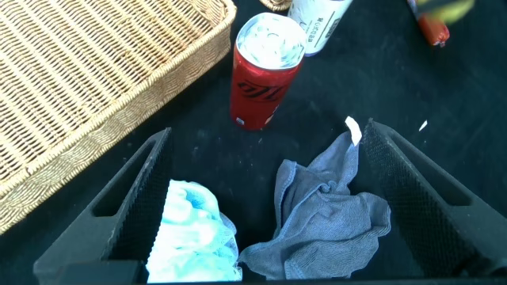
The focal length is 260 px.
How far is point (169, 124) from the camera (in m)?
0.32
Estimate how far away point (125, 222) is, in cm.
7.3
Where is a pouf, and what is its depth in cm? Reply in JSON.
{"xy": [190, 237], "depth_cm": 20.0}
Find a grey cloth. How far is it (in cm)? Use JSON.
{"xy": [333, 214], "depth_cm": 26.4}
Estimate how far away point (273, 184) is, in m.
0.31
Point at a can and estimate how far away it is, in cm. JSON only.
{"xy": [265, 71], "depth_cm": 19.4}
